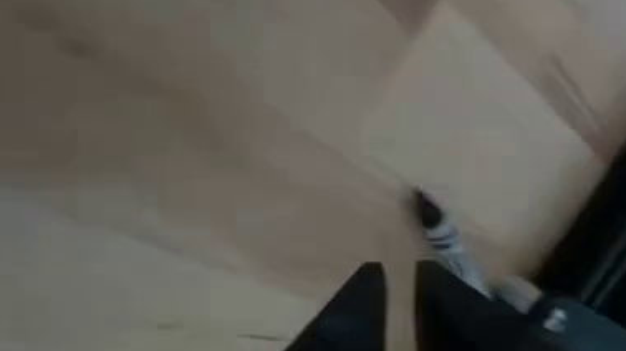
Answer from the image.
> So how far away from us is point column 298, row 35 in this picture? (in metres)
0.124 m.
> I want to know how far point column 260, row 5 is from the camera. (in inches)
4.6 in.
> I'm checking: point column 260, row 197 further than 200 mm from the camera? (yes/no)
No.
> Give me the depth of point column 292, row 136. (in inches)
5.2 in.
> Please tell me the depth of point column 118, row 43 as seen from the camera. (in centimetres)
10.9 cm.
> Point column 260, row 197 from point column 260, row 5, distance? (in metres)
0.046 m.
